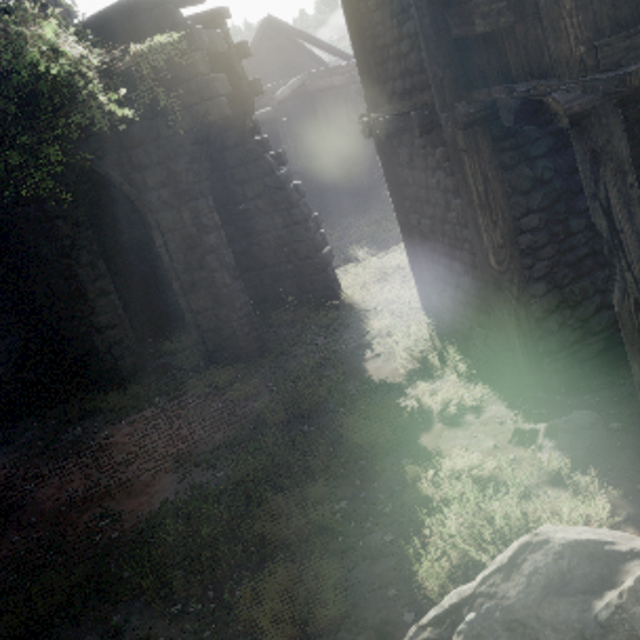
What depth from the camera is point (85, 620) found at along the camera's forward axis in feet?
23.4

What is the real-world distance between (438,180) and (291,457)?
12.7 feet

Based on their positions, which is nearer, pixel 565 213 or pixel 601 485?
pixel 601 485

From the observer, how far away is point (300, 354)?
41.1 ft

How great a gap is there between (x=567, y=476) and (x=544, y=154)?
3626 mm

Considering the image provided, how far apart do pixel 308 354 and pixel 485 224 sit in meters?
5.29

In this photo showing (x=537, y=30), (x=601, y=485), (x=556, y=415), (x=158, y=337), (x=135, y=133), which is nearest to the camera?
(x=537, y=30)

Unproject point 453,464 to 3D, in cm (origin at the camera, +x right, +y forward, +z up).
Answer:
(142, 728, -144)

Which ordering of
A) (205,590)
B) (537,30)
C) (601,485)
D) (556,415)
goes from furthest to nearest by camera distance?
(556,415)
(205,590)
(601,485)
(537,30)

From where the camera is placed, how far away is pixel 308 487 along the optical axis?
8.03 metres

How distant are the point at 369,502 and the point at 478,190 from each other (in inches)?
141

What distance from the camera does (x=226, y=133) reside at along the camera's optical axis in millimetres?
14870

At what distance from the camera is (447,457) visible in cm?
729

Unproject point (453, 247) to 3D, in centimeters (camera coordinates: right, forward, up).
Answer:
(181, 891, 101)

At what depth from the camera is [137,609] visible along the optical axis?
23.0 ft

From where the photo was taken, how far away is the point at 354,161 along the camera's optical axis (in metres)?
25.8

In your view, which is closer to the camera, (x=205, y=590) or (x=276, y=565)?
(x=276, y=565)

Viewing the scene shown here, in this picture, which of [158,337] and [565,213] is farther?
[158,337]

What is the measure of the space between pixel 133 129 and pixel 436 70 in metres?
6.66

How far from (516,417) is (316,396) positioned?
304 cm

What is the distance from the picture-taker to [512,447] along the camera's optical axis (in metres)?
7.45

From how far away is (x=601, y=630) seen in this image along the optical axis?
4.03 metres

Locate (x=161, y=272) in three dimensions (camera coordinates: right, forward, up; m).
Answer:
(-3.90, 17.13, 1.29)
